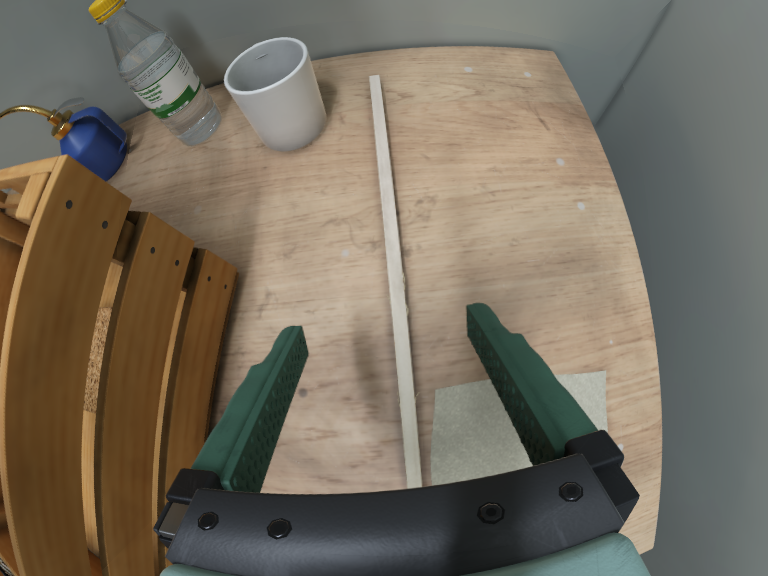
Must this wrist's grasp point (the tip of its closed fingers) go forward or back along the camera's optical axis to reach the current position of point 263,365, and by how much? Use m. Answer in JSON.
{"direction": "back", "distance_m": 0.040}

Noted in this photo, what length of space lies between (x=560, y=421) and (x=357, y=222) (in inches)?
10.03

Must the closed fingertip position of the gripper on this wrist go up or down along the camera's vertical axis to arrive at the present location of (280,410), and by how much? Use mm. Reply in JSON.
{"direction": "down", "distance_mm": 24}

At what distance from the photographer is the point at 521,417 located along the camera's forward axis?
0.09m

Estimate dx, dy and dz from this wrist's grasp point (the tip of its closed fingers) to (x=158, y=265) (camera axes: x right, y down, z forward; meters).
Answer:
(-0.141, -0.035, 0.013)

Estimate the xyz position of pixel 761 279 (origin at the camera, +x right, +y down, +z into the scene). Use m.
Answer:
(0.408, -0.009, 0.204)

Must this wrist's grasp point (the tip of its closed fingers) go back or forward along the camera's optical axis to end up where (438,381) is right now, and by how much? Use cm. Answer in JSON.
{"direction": "forward", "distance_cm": 9.9}

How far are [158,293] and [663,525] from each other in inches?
28.44

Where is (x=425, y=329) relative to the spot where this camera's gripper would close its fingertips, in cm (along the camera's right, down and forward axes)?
(3.3, 1.3, 10.9)

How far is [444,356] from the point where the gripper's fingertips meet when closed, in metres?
0.12

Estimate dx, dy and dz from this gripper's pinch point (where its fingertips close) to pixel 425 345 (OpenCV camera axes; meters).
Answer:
(0.033, 0.026, 0.106)

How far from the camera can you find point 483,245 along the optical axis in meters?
0.29

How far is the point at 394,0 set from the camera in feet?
0.94

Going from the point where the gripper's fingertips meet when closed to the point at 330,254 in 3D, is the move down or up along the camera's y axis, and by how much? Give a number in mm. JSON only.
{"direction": "up", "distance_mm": 51}

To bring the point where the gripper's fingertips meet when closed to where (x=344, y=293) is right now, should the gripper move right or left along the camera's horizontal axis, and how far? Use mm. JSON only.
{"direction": "left", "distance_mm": 34}

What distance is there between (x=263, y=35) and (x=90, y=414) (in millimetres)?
485

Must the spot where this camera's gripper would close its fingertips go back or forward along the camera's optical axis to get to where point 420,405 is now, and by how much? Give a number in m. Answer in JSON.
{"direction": "forward", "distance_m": 0.095}

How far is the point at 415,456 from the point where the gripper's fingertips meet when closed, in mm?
131

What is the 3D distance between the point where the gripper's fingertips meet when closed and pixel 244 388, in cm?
7.6

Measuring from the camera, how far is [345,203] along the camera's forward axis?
0.31 meters
